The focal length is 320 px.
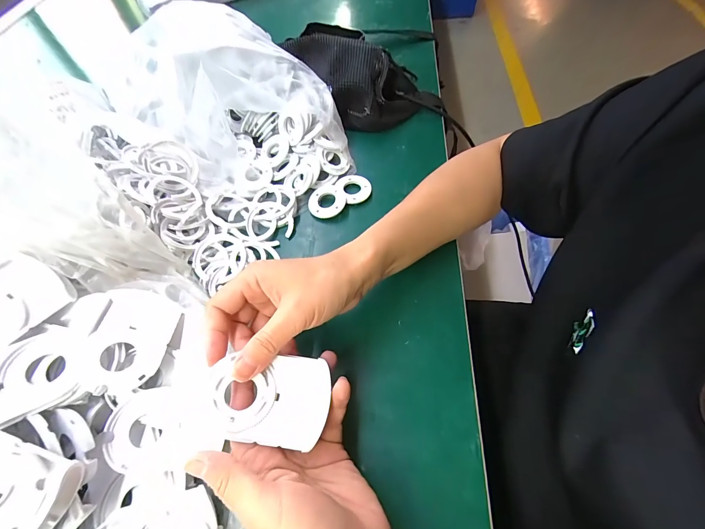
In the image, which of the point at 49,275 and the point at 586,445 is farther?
the point at 49,275

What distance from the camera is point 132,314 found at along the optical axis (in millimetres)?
267

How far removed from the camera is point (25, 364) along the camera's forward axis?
0.774 feet

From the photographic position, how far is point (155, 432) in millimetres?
250

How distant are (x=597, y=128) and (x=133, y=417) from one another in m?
0.41

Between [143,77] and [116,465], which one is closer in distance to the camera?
[116,465]

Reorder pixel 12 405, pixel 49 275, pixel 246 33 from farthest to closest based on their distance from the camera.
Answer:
pixel 246 33
pixel 49 275
pixel 12 405

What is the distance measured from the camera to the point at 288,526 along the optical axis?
6.29 inches

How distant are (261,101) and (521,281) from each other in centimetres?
101.5

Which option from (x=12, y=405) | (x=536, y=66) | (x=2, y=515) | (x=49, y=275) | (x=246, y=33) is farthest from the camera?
(x=246, y=33)

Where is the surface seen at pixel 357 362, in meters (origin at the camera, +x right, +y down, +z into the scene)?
(0.004, 0.087, 0.287)

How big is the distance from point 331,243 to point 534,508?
333 mm

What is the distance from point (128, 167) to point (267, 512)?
34.5 cm

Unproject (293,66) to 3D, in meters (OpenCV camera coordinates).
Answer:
(-0.075, -0.251, 0.411)

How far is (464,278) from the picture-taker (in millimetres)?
1090

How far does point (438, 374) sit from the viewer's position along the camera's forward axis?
28.2 cm

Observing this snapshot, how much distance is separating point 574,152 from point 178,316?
347 millimetres

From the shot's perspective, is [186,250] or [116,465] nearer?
[116,465]

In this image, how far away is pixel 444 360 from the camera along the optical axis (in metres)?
0.29

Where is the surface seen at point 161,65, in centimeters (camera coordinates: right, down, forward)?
(-24.2, -25.2, 41.1)

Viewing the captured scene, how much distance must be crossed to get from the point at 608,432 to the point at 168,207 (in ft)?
1.38

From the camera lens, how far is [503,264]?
42.46 inches

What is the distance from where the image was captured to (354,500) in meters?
0.20
